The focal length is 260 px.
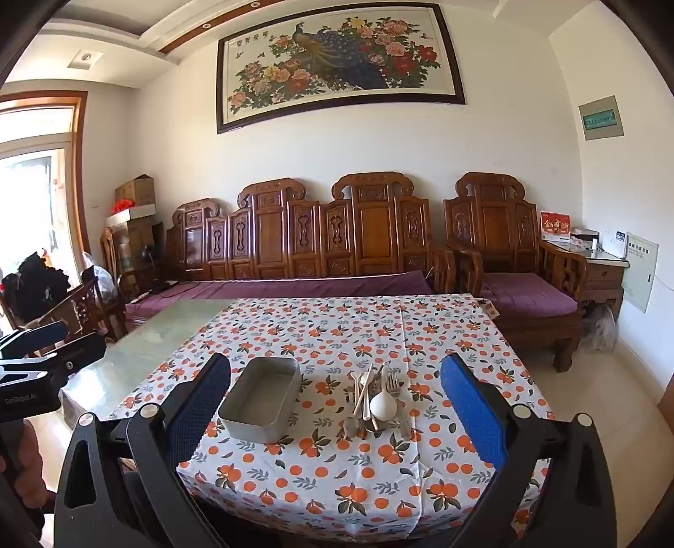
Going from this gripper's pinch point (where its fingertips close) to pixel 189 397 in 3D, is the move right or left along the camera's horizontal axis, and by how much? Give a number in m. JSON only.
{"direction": "left", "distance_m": 0.055}

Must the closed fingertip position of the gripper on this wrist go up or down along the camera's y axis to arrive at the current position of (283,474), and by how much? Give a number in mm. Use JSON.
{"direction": "down", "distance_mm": 272}

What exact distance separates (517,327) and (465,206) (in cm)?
85.6

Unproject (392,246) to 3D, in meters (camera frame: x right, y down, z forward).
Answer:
(0.353, -0.235, 1.582)

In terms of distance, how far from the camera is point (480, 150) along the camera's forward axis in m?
1.372

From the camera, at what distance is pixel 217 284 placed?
68.30 inches

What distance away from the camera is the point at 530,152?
1273 mm

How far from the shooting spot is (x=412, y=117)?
1.398 metres

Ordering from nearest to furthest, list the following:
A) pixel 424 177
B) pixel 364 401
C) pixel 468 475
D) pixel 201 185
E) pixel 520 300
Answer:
pixel 468 475
pixel 364 401
pixel 520 300
pixel 424 177
pixel 201 185

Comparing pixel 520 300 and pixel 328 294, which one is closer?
pixel 520 300

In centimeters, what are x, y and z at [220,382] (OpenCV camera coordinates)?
(-5.2, 4.4, 10.2)

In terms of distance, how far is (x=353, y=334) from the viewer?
2.479ft

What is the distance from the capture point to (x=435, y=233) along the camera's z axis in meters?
1.609

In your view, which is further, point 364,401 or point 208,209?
point 208,209

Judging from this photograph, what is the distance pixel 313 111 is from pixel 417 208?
0.981 metres

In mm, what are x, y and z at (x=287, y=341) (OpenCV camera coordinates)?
(-142, 168, 742)

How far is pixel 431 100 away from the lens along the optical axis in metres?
1.314

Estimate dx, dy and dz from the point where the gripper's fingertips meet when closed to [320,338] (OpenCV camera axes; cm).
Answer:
(-4.5, 12.2, 61.9)

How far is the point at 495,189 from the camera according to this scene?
138.9cm

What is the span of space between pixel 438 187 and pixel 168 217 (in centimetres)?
223.0

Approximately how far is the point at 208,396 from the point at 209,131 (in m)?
2.226

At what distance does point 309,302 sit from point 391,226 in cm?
83.8

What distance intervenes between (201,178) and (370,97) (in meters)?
1.428

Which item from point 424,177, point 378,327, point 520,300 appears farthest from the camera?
point 424,177

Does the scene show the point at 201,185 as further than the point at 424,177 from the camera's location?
Yes

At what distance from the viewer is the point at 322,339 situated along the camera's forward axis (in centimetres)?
74.2

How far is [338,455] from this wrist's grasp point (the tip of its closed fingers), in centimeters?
34.7
